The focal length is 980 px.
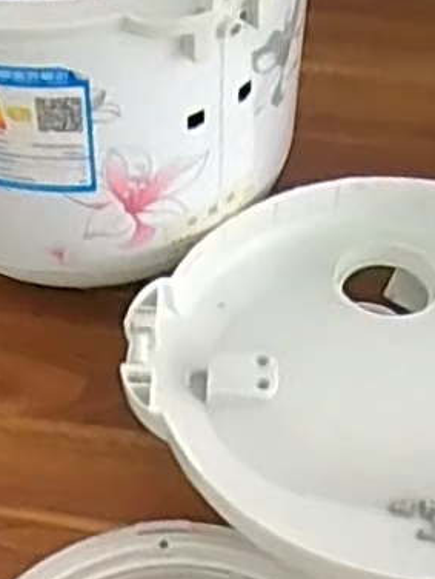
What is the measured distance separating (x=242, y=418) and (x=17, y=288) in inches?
5.58

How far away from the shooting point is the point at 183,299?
1.437 ft

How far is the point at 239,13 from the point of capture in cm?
36.5

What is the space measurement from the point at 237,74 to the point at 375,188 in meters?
0.111

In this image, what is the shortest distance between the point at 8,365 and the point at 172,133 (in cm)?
14.5

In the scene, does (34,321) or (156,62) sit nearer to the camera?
(156,62)

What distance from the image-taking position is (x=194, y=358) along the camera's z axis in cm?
43.3

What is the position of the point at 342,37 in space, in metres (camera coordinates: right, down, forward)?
(0.072, -0.147, 0.600)

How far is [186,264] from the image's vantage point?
437mm

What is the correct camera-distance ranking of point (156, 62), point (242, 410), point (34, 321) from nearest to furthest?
point (156, 62), point (242, 410), point (34, 321)

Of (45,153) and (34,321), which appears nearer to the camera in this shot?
(45,153)

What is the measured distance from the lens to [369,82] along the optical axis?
1.925ft

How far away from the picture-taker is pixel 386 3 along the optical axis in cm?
61.0

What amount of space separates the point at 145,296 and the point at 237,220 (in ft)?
0.225

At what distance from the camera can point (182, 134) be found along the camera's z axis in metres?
0.399

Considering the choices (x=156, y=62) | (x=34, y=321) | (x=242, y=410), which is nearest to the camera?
(x=156, y=62)

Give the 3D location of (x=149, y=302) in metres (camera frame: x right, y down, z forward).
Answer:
(-0.029, 0.006, 0.422)

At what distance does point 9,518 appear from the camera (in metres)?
0.420

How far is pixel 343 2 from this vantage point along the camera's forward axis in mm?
612

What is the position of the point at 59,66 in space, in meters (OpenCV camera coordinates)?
(-0.057, -0.079, 0.355)

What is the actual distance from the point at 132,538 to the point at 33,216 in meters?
0.143

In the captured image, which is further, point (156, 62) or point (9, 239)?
point (9, 239)

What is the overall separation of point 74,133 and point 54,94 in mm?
21
